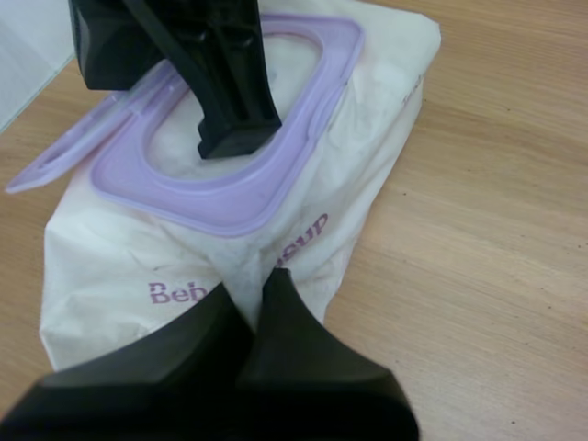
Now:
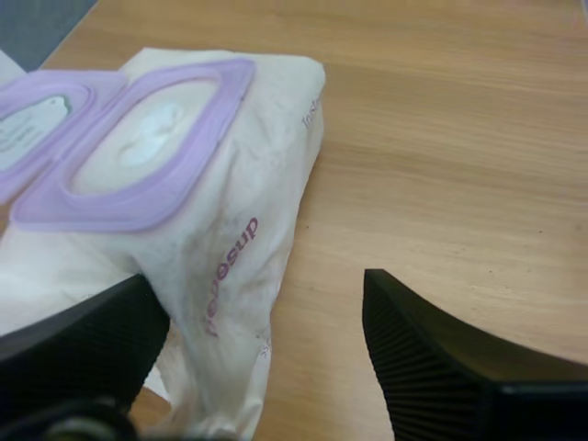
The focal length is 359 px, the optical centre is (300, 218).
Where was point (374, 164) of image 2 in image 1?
[485, 135]
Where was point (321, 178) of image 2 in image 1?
[422, 144]
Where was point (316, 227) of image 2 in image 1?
[413, 196]
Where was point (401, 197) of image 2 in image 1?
[513, 176]
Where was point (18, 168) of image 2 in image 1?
moved
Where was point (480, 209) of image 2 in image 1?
out of view
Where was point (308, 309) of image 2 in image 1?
[398, 282]
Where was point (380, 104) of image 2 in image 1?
[498, 68]
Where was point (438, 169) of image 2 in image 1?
[562, 149]
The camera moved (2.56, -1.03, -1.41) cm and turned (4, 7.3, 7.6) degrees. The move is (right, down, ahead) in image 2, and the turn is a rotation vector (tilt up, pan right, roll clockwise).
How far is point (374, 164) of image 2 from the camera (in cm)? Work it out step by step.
Same point in image 1: (485, 135)
Lens distortion: small
Without the rotation = (485, 135) rotated by (-4, -7.3, -7.6) degrees = (418, 145)
Parallax in x = 418 - 374 = 44 px
Pixels from centre = 418 - 300 = 118 px
Depth = (focal length * move right - pixels from centre * move ahead) / parallax = (359 * 2.56 - 118 * (-1.41)) / 44 = (919.04 - (-166.38)) / 44 = 1085.42 / 44 = 24.7 cm
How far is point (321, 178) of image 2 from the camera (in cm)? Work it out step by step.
Same point in image 1: (422, 144)
Lens distortion: small
Without the rotation = (422, 144) rotated by (-4, -7.3, -7.6) degrees = (363, 160)
Parallax in x = 363 - 321 = 42 px
Pixels from centre = 363 - 300 = 63 px
Depth = (focal length * move right - pixels from centre * move ahead) / parallax = (359 * 2.56 - 63 * (-1.41)) / 42 = (919.04 - (-88.83)) / 42 = 1007.87 / 42 = 24.0 cm
